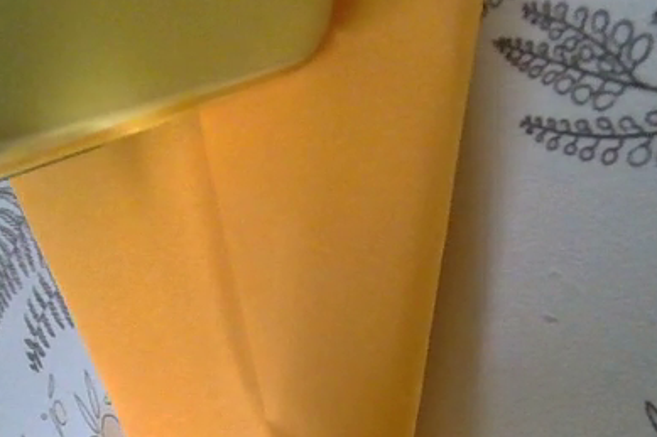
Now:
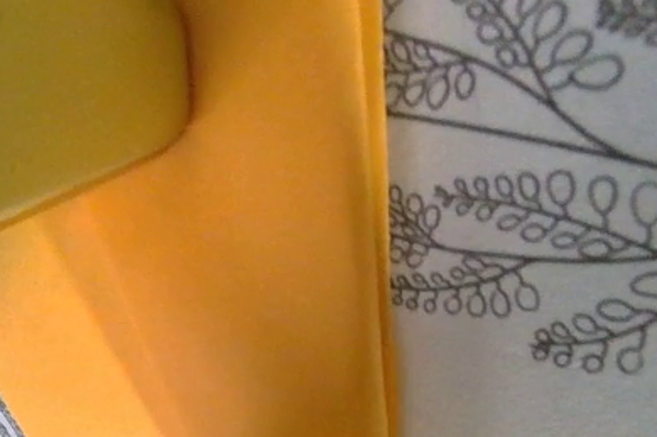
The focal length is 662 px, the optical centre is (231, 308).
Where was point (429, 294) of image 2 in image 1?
[612, 142]
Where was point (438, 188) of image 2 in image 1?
out of view
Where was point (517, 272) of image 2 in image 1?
out of view
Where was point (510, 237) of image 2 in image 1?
out of view
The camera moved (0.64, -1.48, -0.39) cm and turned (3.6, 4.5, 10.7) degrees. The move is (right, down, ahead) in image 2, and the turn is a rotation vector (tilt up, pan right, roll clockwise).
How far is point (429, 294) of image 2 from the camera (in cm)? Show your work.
Same point in image 1: (612, 142)
Lens distortion: small
Corrected for the turn = (612, 142) rotated by (-3.6, -4.5, -10.7) degrees = (509, 132)
Shift in y = 132 - 294 = -162 px
Pixels from centre = 132 - 308 = -176 px
Depth = (focal length * move down - pixels from centre * move ahead) / shift = (662 * (-1.48) - (-176) * (-0.39)) / (-162) = (-979.76 - 68.64) / (-162) = -1048.4 / (-162) = 6.5 cm
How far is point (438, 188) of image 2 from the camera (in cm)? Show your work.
Same point in image 1: out of view, so can't triangulate
Depth by eye ~ 6.0 cm
